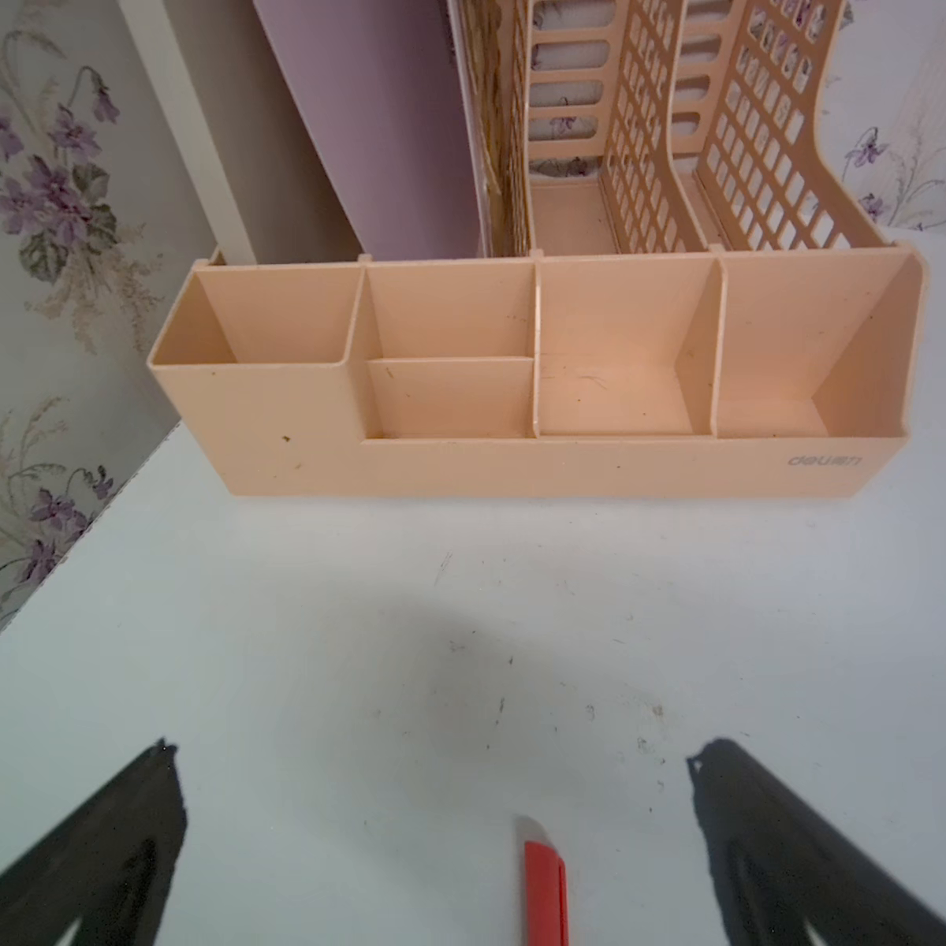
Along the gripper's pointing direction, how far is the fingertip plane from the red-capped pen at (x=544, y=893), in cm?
3.7
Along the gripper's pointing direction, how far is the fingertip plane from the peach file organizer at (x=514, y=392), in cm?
18.4
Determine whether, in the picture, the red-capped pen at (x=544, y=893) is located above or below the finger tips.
below
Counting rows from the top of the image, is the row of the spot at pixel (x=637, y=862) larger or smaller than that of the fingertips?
larger
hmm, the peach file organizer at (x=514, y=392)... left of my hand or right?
right
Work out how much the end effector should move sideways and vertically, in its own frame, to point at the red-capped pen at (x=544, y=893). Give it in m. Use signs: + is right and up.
[+0.034, -0.115]
